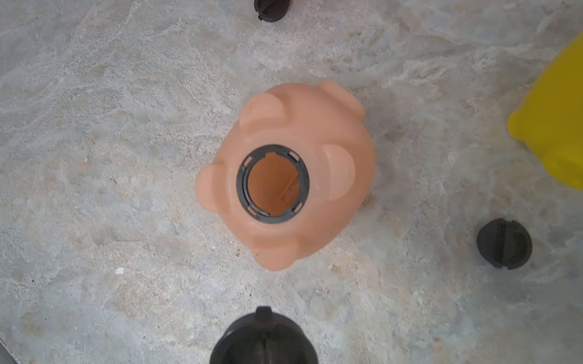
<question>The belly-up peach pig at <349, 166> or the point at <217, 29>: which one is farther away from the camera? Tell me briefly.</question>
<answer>The point at <217, 29>.</answer>
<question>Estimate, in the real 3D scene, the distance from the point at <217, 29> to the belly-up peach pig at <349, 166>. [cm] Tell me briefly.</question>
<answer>~23 cm</answer>
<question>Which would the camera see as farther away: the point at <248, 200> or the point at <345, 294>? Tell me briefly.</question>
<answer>Farther: the point at <345, 294></answer>
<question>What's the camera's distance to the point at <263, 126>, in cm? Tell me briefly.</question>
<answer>The depth is 17 cm.</answer>
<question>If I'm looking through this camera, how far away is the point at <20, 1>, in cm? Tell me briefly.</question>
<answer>I'd say 32 cm.</answer>
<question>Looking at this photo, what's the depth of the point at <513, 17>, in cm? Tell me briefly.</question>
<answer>Roughly 28 cm from the viewpoint.</answer>
